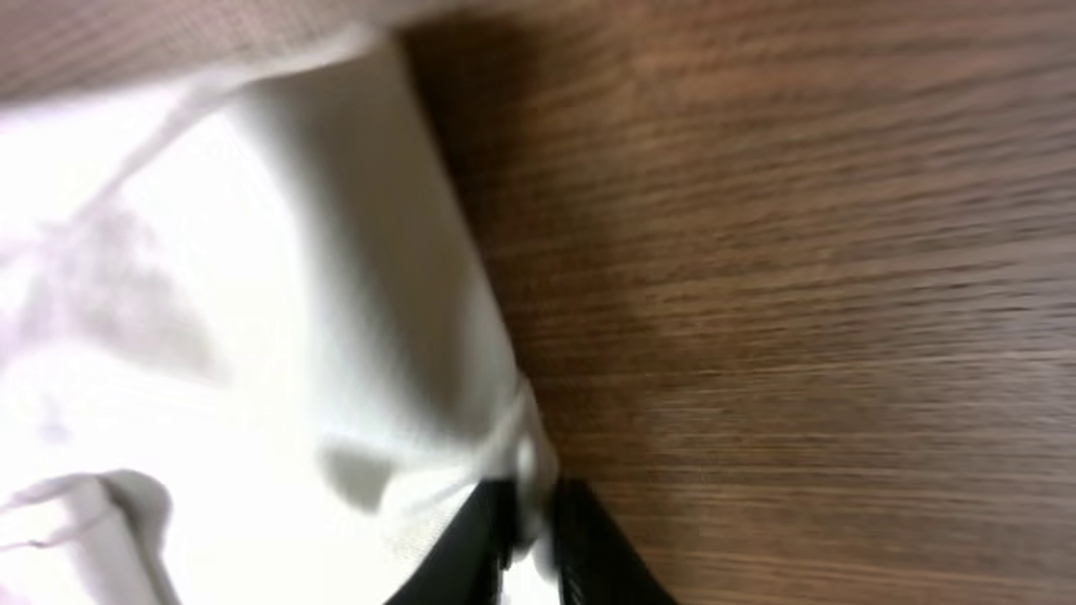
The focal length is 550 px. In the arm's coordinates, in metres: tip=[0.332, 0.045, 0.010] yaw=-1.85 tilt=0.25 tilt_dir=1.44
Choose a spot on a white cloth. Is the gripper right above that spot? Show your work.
White cloth: at (256, 350)
Spot straight below the gripper: (558, 421)
Error right in the picture: about -0.054 m
Error up in the picture: about 0.020 m
Picture right, in the arm's axes = (cos(yaw), sin(yaw)) = (cos(-1.85), sin(-1.85)) = (-0.276, -0.961)
Picture up, in the arm's axes = (-sin(yaw), cos(yaw)) = (0.961, -0.276)
Move = error right * picture right + error up * picture up = -0.054 * (-0.276, -0.961) + 0.020 * (0.961, -0.276) = (0.034, 0.046) m
New position = tip + move = (0.332, 0.045) + (0.034, 0.046) = (0.366, 0.091) m
Length of the move = sqrt(0.034^2 + 0.046^2) = 0.057 m
Lined up (within 0.02 m)? 0.057 >= 0.02, so no
